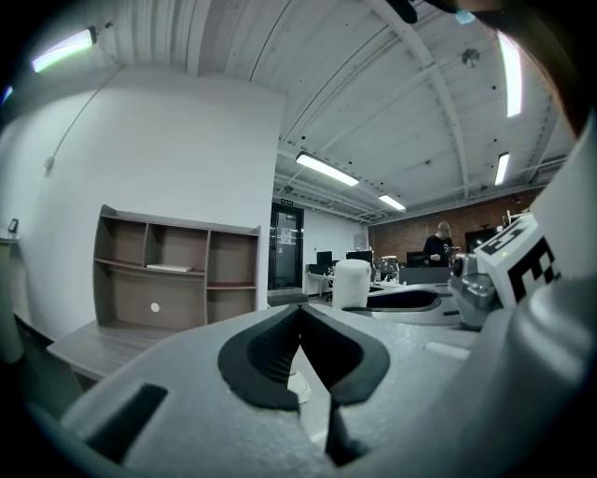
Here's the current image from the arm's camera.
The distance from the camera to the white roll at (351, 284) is 12 centimeters.
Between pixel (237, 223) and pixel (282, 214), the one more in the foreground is pixel (237, 223).
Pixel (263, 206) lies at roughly 90 centimeters from the camera.
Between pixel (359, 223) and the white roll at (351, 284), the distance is 575 centimeters.
